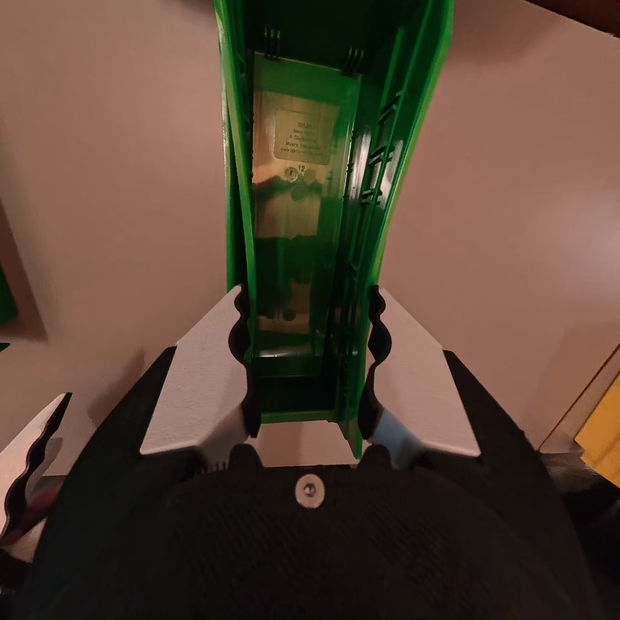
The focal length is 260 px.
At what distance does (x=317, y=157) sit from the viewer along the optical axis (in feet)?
0.59

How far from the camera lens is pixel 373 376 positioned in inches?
3.09

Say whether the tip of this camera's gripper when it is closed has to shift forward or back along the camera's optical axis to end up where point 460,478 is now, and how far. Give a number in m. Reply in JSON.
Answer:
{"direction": "back", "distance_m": 0.097}

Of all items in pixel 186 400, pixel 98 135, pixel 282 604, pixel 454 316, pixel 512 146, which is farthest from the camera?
pixel 454 316

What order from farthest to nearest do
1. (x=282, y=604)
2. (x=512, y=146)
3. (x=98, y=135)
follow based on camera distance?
1. (x=512, y=146)
2. (x=98, y=135)
3. (x=282, y=604)

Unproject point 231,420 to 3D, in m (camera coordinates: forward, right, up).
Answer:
(0.067, -0.020, -0.028)

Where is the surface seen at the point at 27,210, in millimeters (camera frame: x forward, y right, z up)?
(225, -244, 86)

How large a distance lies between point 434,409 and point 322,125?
7.38 inches

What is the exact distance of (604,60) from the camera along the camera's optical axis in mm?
239

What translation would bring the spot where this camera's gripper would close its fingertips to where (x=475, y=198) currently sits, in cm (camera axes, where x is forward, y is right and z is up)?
(12.6, 17.8, 10.5)

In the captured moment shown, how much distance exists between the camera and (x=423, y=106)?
0.376 feet

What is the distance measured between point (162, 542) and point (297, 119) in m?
0.21

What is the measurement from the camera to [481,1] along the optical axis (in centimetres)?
20.9

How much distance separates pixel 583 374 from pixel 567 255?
9.80 inches

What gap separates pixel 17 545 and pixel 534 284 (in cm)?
56.5

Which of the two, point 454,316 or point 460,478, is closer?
point 460,478

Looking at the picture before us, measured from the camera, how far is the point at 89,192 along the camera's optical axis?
0.23 m

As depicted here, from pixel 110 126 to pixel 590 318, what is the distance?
2.030ft

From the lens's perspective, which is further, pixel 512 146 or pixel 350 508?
pixel 512 146

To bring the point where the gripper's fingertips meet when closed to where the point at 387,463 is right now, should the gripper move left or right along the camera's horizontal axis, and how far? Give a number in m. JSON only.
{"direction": "right", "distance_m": 0.017}

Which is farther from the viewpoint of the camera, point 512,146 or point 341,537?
point 512,146

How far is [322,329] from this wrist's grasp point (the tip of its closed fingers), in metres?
0.08

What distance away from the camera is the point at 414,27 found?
0.12 m

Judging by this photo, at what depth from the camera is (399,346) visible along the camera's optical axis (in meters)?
0.09

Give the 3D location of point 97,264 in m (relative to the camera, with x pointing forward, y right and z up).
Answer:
(0.252, -0.206, 0.044)

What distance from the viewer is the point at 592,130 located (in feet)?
0.87

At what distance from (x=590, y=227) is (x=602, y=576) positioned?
3.147ft
